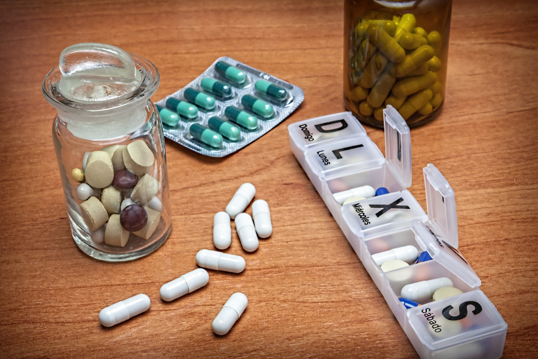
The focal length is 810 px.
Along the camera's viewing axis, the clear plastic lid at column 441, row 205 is thirty-one centimetres out.
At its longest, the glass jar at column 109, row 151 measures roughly eight centimetres.
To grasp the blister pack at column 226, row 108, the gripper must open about five centimetres.
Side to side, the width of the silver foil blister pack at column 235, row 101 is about five centimetres.
